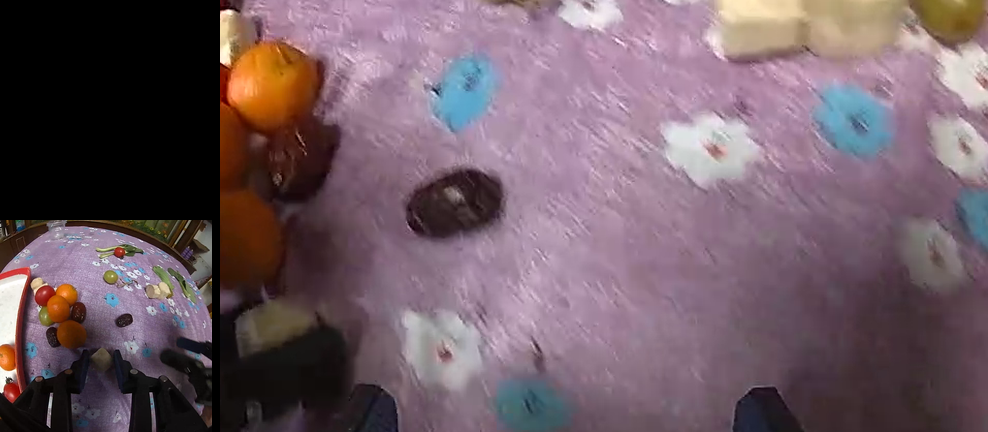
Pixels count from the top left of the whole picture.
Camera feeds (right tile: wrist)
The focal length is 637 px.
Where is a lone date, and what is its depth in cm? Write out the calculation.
Location: (456, 200)
Edges: (407, 223), (501, 184)
Apparent span = √((501 − 407)² + (223 − 184)²) = 102 px
Real span ≈ 3.1 cm
Depth = focal length × real span ÷ apparent span = 637 × 3.1 ÷ 102 = 19.4 cm
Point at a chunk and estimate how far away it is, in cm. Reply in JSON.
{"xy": [273, 325], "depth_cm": 17.5}
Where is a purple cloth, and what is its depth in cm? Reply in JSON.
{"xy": [754, 307], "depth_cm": 15.6}
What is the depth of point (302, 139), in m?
0.21
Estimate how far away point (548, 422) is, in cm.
16.1
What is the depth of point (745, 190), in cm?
16.8
